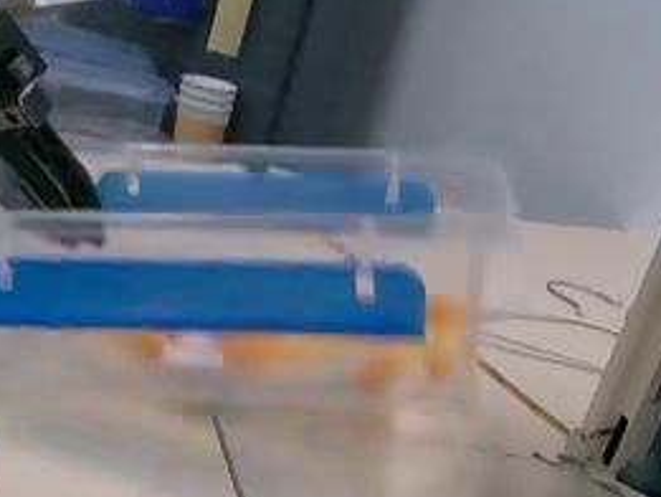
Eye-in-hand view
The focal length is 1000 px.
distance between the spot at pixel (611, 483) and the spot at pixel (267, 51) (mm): 856
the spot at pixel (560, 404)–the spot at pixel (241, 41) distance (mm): 753
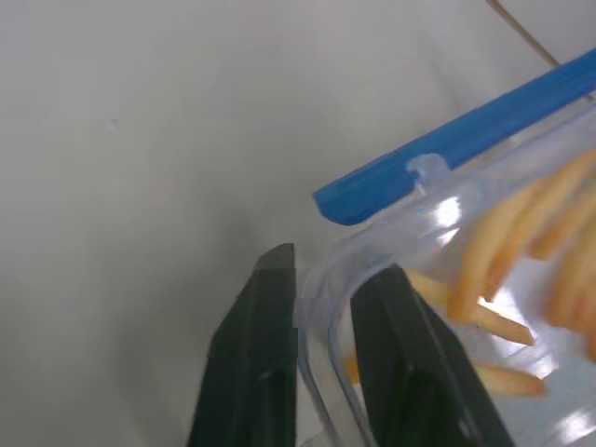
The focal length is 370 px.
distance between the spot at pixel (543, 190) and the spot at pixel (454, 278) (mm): 42
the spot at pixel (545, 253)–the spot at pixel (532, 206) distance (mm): 24
